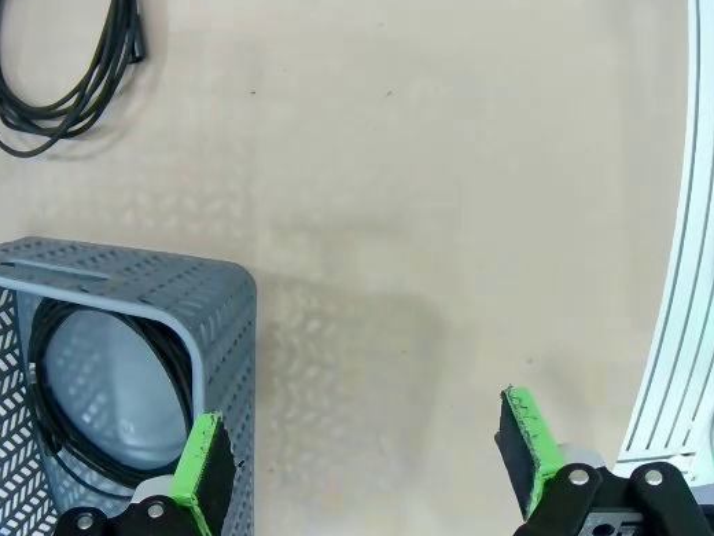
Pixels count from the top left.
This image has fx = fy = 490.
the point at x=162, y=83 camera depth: 28.9 cm
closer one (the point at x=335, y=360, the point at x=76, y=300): The point at x=76, y=300
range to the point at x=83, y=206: 31.1 cm
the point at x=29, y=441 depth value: 34.5 cm
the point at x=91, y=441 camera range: 35.4 cm
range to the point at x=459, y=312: 31.6 cm
